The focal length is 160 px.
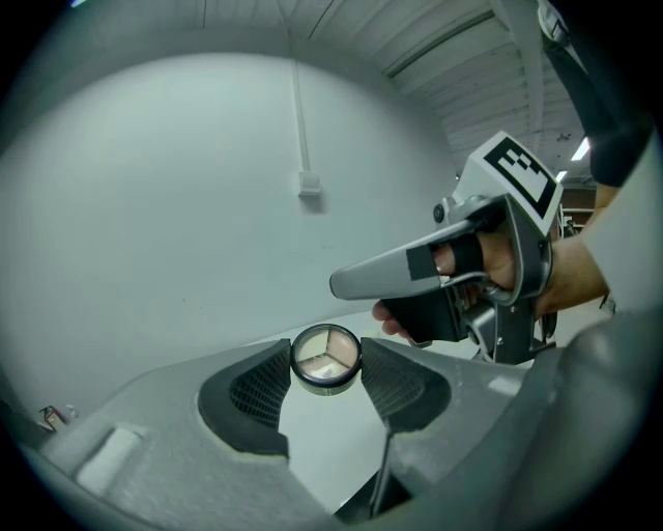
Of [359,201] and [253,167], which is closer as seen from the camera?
[253,167]

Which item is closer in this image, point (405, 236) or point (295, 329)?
point (295, 329)

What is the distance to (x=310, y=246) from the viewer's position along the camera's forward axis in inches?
25.18

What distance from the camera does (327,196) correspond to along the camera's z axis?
66.2cm

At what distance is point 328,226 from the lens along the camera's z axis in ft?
2.215

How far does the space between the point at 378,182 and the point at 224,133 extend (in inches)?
30.78

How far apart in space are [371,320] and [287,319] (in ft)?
1.154

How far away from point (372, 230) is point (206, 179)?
767 mm

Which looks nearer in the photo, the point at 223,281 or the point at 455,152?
the point at 223,281

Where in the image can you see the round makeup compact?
(327, 358)

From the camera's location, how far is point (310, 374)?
87mm

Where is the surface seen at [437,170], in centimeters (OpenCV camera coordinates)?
(102.3, -88.7, 118.1)

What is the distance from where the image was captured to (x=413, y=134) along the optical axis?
0.992 metres

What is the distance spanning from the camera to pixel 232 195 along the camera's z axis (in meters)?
0.480

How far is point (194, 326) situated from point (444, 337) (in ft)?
2.260

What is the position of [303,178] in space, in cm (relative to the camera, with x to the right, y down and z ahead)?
(-10.4, -33.0, 55.8)

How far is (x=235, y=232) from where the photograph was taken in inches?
19.58

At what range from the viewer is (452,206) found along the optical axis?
0.112 meters
